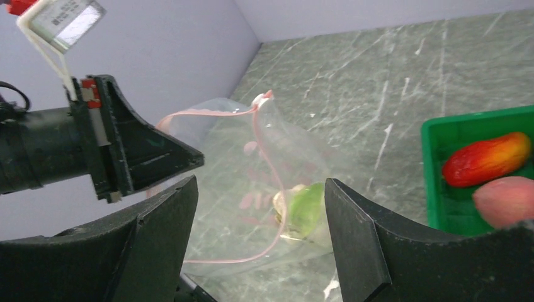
> Quick sanity check: is the green tray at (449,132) closer than 1000 mm to the end effector tips?
yes
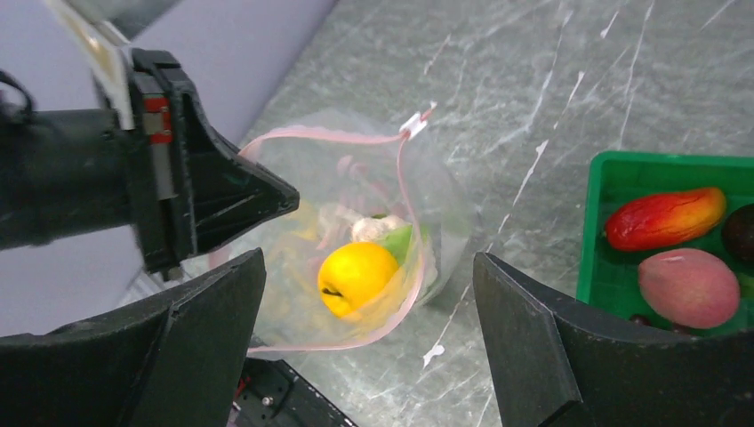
> Quick sanity check: is the green tray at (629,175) closer than 200 mm to the end effector tips?
no
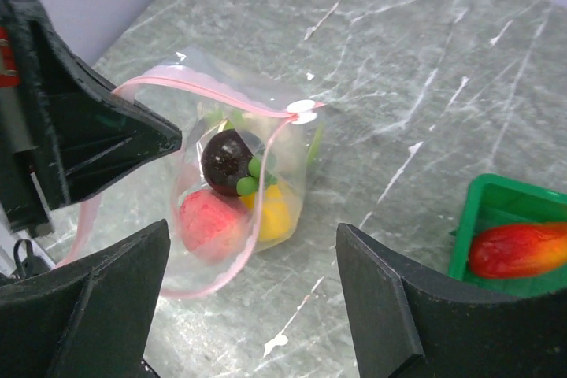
> Quick sanity check: is the green tray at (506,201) closer than 900 mm to the end effector tips?
yes
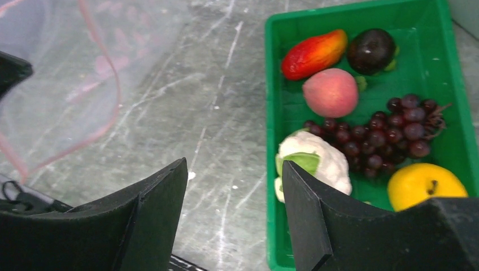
> Quick sanity check: is the white-and-green vegetable closer than 200 mm to the end effector tips?
yes
